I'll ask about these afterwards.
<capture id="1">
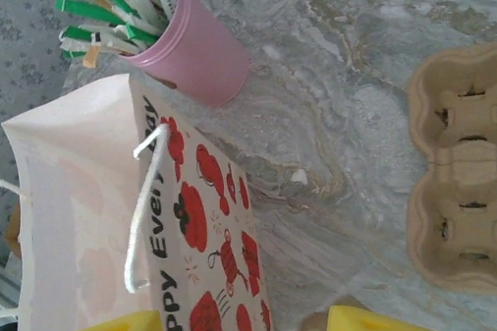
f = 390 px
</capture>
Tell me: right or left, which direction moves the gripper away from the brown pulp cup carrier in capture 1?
Left.
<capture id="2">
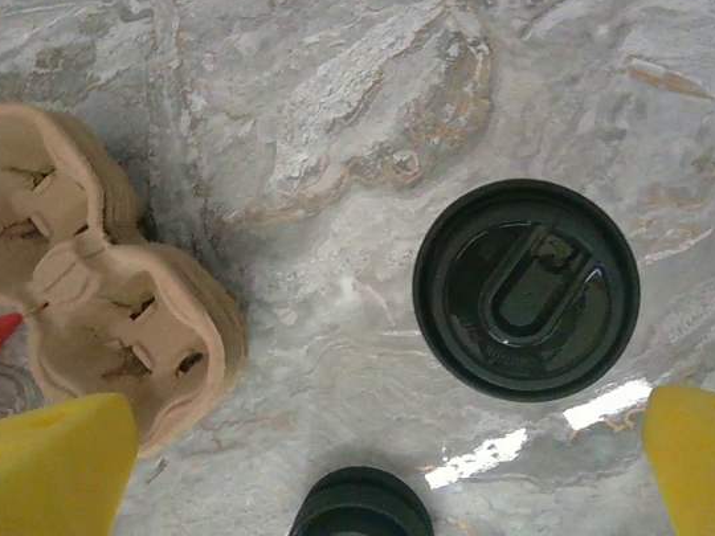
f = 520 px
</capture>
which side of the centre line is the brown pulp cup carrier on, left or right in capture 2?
Left.
